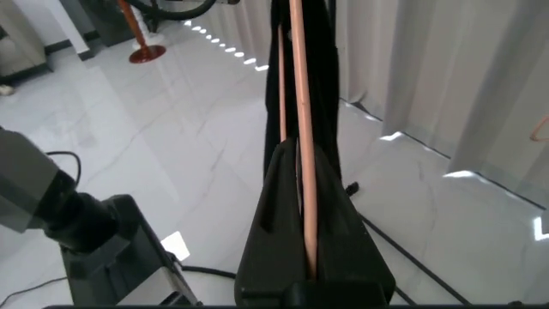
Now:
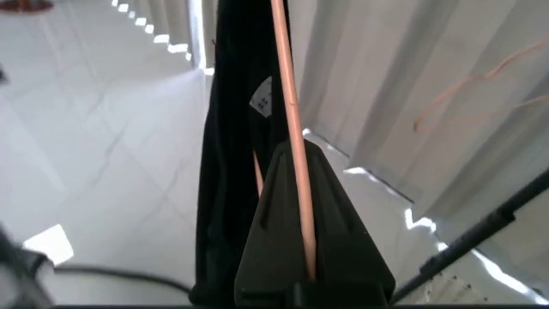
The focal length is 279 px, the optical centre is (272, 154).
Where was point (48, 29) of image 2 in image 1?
[162, 70]
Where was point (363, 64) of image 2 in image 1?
[458, 58]
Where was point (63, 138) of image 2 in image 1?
[178, 159]
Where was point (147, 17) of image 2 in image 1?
[237, 46]
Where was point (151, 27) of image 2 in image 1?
[241, 54]
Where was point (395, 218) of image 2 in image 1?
[518, 227]
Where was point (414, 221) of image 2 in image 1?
[545, 231]
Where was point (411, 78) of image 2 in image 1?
[524, 65]
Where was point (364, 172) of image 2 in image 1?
[471, 175]
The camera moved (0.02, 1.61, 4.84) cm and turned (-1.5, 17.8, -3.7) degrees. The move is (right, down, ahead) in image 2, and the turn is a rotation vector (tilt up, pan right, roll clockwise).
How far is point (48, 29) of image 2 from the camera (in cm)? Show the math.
Match in image 1: (162, 70)
Lens distortion: small
Corrected for the turn = (162, 70) rotated by (1.5, -17.8, 3.7) degrees = (50, 33)
Shift in y = 33 − 29 = 4 px, too small to triangulate
Estimated depth ≈ 209.4 cm
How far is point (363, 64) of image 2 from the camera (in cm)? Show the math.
Match in image 1: (458, 58)
Lens distortion: small
Corrected for the turn = (458, 58) rotated by (1.5, -17.8, 3.7) degrees = (357, 72)
Shift in y = 72 − 64 = 8 px, too small to triangulate
Estimated depth ≈ 120.9 cm
